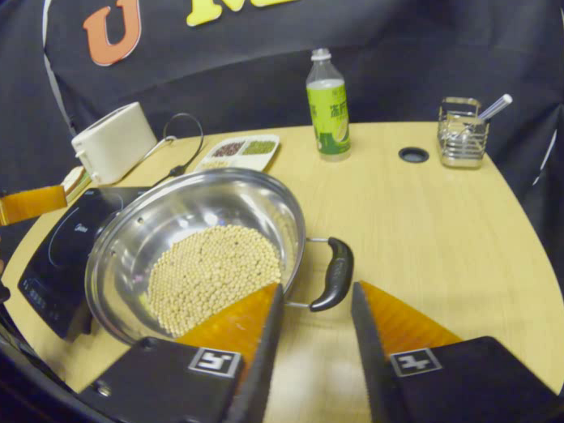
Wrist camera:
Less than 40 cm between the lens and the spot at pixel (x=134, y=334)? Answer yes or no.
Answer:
Yes.
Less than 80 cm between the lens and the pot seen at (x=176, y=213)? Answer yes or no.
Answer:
Yes.
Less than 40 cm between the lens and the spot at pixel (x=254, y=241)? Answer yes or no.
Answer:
Yes.
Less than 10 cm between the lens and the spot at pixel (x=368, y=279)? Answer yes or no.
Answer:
No.
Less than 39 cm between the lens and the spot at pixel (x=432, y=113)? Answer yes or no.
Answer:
No.
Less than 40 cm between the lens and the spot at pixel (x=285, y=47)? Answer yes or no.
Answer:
No.
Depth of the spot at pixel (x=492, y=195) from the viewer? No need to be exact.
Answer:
29 cm.
